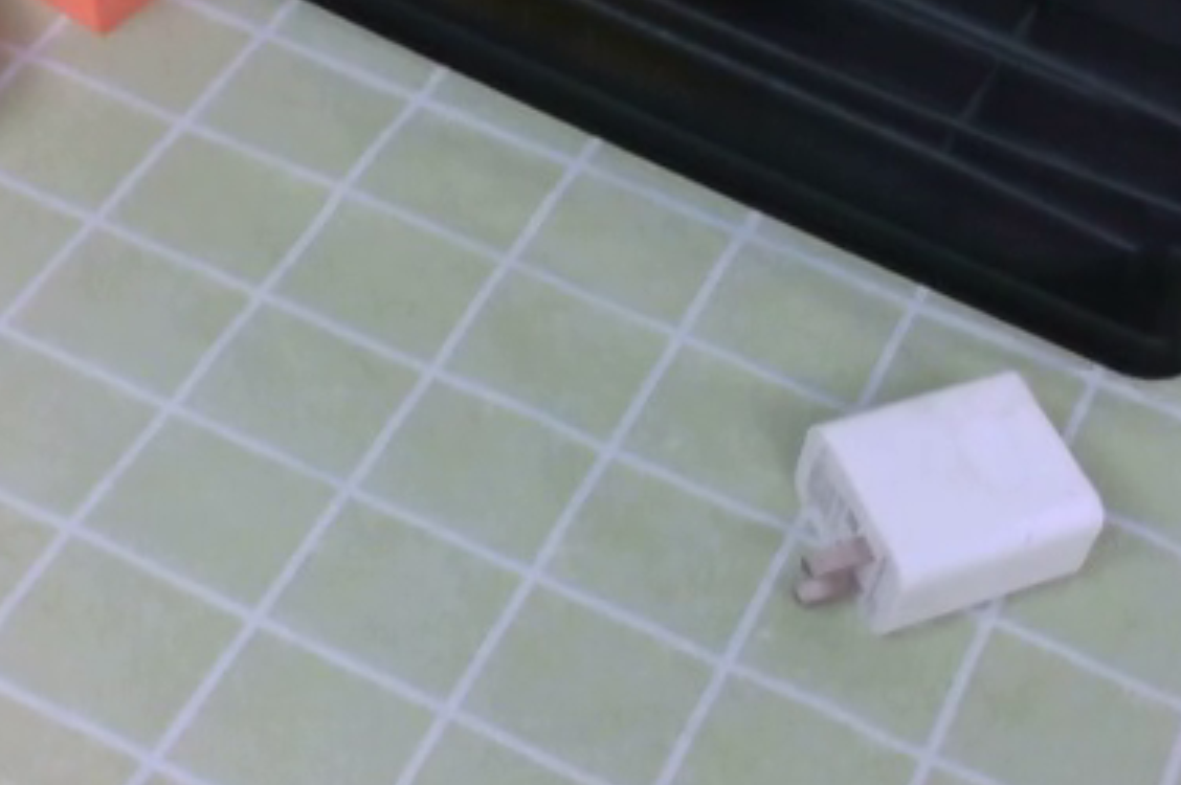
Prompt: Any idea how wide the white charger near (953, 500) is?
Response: 6.2 cm wide.

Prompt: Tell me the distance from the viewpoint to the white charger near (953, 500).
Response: Roughly 43.6 cm from the viewpoint.

